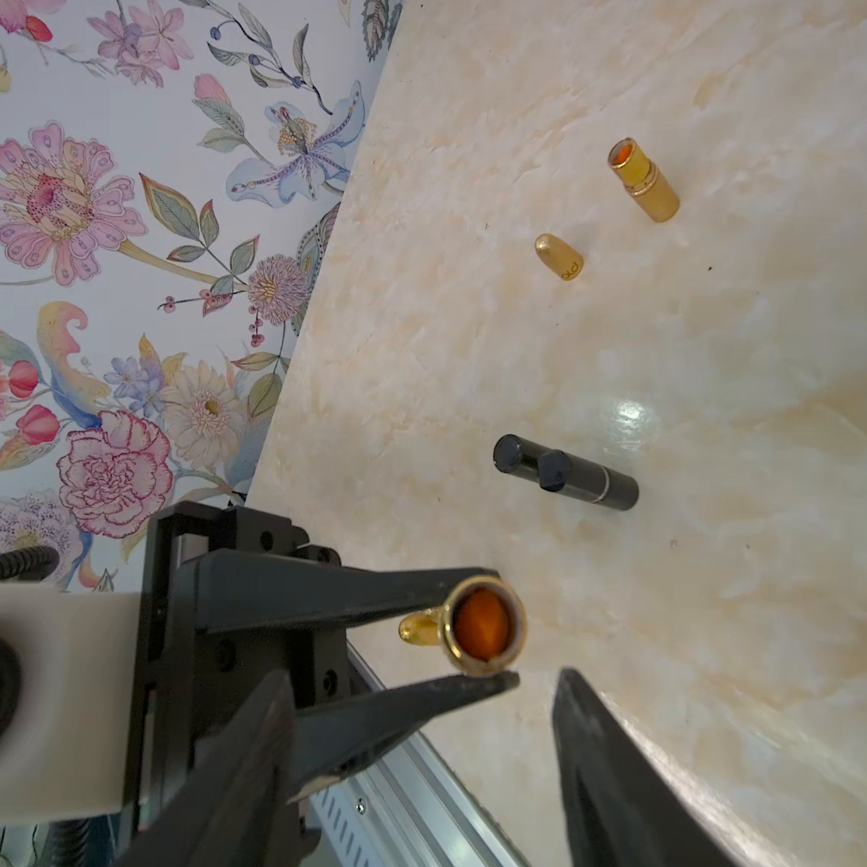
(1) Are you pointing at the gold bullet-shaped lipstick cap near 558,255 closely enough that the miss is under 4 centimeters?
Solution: no
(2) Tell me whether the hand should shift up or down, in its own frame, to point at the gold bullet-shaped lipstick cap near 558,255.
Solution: The gripper should go up.
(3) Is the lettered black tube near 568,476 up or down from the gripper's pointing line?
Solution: The gripper should go down.
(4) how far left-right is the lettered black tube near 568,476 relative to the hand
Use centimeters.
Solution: About 6.9 centimeters right, I think.
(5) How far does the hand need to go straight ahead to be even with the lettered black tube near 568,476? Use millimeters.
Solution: 141 millimeters more.
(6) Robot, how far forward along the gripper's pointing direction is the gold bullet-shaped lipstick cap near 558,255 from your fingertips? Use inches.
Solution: That'd be 11.2 inches.
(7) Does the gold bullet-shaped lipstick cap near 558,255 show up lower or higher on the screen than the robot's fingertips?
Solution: In the photo, the gold bullet-shaped lipstick cap near 558,255 appears higher than the robot's fingertips.
